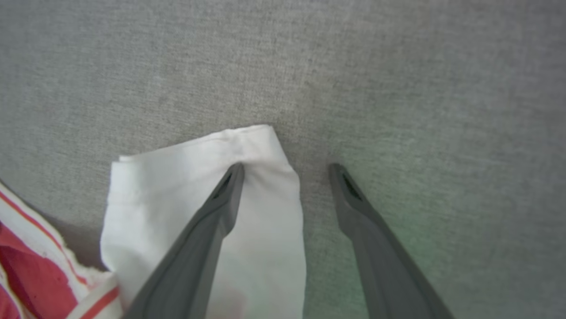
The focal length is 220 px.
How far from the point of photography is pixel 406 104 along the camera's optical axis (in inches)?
3.35

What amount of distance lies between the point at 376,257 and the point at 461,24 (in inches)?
3.61

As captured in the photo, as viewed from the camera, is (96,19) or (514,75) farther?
(96,19)

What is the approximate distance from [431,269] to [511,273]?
0.035m

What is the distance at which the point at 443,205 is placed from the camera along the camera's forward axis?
0.088 meters

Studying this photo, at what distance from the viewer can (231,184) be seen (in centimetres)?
9.2

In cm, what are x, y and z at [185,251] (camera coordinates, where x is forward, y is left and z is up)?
(6.5, 2.9, -2.9)

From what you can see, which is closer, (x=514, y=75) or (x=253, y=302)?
(x=514, y=75)

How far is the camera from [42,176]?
0.118 m

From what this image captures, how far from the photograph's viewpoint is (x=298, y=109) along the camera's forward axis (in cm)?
9.1

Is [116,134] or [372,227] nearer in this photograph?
[372,227]

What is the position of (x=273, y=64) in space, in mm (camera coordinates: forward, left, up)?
(90, 3, 39)

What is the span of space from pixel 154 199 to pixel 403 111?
0.119m

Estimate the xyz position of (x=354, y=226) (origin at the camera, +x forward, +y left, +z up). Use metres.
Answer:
(0.075, -0.026, -0.024)

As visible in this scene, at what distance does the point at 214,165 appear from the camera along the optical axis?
0.336 ft

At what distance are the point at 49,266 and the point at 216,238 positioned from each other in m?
0.137

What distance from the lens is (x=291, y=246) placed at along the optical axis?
0.101m

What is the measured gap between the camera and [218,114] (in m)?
0.097

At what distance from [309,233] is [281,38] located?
0.085m

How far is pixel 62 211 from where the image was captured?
0.392 feet

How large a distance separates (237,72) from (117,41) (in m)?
0.063
